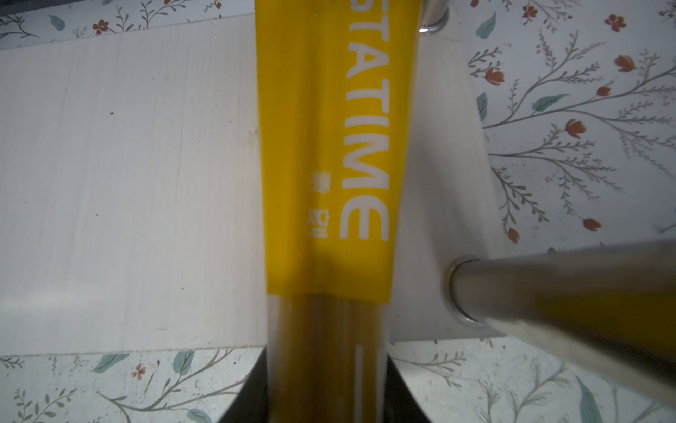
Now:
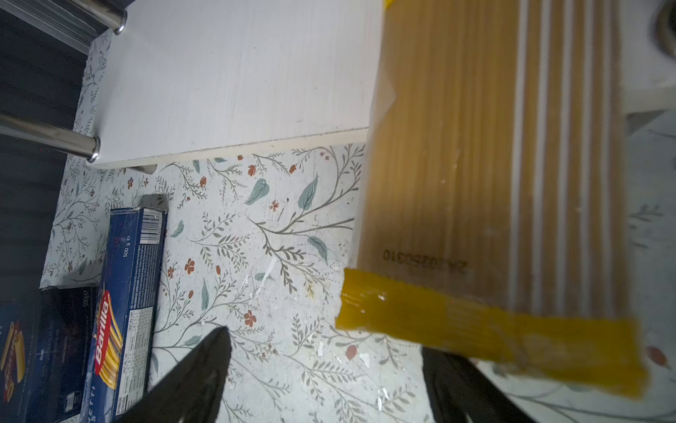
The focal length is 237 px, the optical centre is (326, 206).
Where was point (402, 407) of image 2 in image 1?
out of view
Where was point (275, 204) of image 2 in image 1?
[140, 371]
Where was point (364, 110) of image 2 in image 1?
[240, 327]
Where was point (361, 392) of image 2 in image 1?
out of view
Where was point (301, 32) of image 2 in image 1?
[162, 212]
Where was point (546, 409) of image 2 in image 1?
out of view
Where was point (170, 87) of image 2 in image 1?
out of view
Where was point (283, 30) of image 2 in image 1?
[138, 202]
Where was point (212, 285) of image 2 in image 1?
out of view
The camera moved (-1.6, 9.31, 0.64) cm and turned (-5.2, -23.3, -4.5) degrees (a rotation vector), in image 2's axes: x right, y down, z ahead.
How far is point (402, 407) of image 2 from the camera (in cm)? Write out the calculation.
Match in image 1: out of view, so can't triangulate
Estimated depth ~ 15.5 cm
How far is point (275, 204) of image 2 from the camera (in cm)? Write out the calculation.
Match in image 1: (140, 371)
Lens distortion: small, but non-square pixels can throw off triangulation
Estimated depth ~ 22.8 cm
